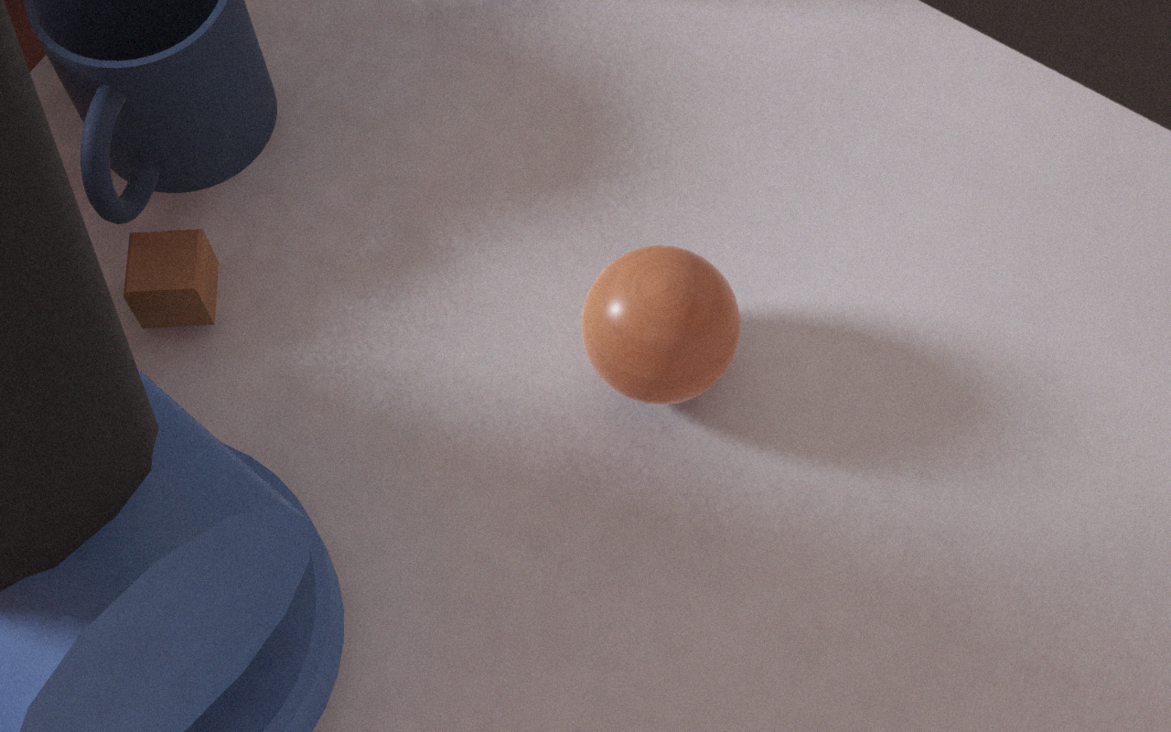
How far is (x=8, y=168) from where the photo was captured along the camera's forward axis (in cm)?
26.1

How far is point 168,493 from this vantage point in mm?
365

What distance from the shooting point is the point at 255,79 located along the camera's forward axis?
57.2 centimetres

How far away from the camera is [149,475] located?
368 mm

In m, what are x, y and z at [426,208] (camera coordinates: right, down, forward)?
(-0.063, -0.062, 0.585)

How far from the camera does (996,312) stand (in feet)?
1.84

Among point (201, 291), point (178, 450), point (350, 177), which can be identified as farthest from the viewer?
point (350, 177)

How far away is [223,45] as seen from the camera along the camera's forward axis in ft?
1.76

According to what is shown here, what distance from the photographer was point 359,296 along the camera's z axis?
0.57 metres

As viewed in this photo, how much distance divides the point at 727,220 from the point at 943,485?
0.436ft

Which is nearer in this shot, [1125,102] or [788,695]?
[788,695]

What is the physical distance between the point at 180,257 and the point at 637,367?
176 millimetres

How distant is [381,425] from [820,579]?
0.549 feet

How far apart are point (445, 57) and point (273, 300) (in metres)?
0.13

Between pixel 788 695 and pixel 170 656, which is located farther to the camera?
pixel 788 695

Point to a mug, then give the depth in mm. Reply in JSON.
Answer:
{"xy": [161, 98], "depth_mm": 536}

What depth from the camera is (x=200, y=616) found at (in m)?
0.39

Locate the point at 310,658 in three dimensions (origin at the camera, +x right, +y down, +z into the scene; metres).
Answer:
(-0.087, 0.093, 0.471)
